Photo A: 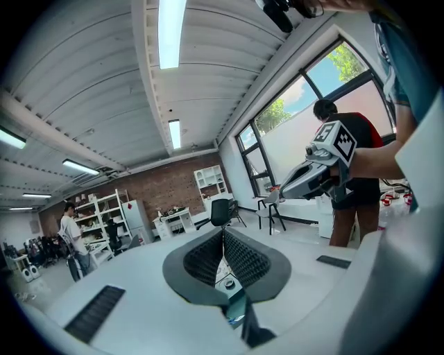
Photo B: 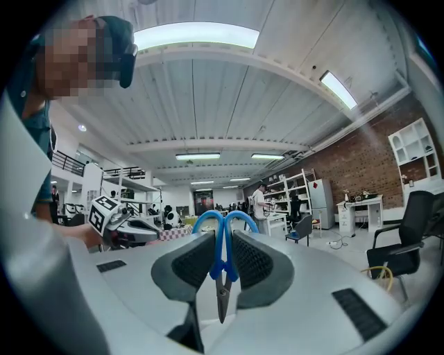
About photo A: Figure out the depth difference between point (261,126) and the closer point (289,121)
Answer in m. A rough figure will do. 1.0
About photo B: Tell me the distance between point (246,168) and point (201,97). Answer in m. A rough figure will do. 5.1
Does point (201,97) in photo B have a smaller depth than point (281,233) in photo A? yep
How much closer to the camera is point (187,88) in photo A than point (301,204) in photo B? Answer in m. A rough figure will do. 2.4
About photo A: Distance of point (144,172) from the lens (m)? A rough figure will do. 4.5
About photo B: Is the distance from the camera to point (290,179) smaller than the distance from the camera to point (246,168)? yep
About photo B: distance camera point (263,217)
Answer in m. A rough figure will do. 3.0
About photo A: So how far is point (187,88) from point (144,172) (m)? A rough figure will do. 4.4
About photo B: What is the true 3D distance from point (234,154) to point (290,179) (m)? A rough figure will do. 3.5
